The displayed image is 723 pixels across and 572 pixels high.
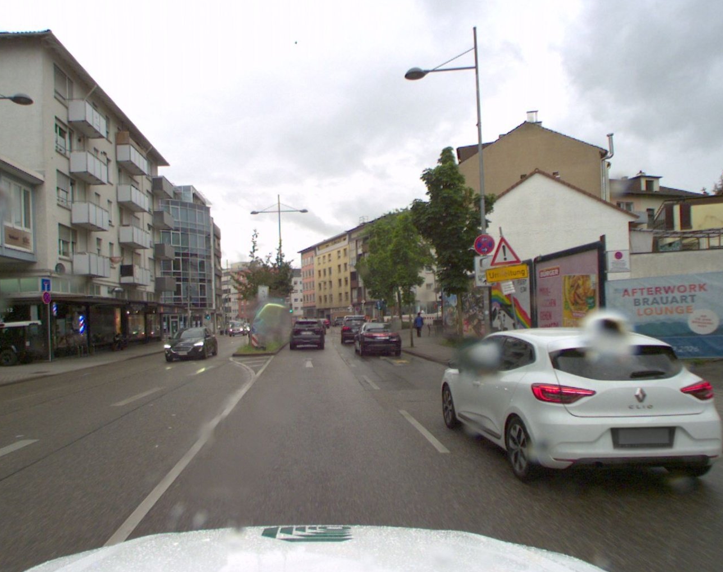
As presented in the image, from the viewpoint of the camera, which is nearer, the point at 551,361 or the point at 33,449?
the point at 551,361

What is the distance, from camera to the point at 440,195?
59.5 ft

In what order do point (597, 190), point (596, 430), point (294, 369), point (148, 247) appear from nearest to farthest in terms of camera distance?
point (596, 430) < point (294, 369) < point (148, 247) < point (597, 190)

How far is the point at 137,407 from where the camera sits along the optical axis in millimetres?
9418

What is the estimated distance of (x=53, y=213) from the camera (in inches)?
1046

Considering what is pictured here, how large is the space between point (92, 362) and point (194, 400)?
54.9ft

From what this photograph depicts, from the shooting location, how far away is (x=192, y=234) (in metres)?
65.7

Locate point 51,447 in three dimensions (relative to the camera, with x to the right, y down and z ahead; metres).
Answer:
(-3.81, 1.95, 6.16)

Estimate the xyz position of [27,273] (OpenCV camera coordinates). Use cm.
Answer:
(-1678, -64, 2549)

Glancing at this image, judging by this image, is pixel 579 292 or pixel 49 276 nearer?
pixel 579 292

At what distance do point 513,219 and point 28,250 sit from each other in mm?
28489

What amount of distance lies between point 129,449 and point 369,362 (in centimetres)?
1332

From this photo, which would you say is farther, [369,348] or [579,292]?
[369,348]

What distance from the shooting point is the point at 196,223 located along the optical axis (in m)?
65.7

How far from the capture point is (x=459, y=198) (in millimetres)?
18423

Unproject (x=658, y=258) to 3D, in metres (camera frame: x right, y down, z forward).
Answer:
(17.39, -1.50, 35.06)

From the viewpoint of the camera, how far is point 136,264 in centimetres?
3671

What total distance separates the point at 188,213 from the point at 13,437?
61.3m

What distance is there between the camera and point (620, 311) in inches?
522

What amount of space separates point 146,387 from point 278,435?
6729 millimetres

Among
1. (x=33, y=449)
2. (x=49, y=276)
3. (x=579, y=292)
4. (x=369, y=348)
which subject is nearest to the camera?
(x=33, y=449)

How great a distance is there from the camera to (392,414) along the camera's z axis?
28.3 feet

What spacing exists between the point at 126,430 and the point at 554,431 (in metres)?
5.70
